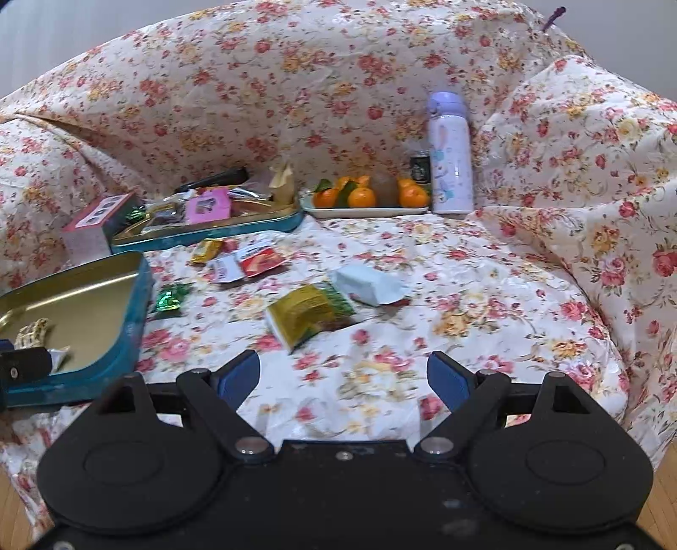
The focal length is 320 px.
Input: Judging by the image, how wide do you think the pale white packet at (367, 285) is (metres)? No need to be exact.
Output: Roughly 0.03 metres
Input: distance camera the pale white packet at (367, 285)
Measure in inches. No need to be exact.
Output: Roughly 10 inches
